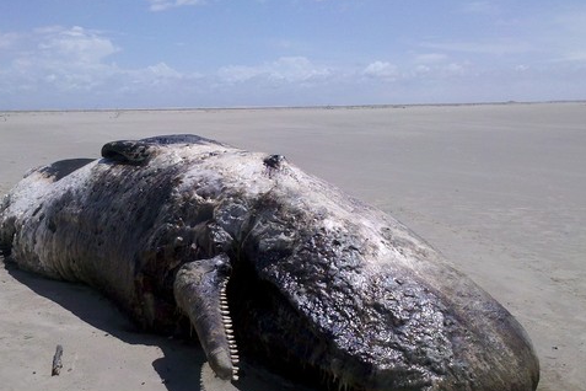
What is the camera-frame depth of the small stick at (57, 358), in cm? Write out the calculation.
Edges: (59, 344), (55, 376)
True size across the view ≈ 20.7 cm
Size in the image = √((59 − 55)² + (376 − 344)²) = 32 px
Focal length ≈ 710 px
Distance = focal length × true size / size in the image = 710 × 20.7 / 32 = 459.3 cm
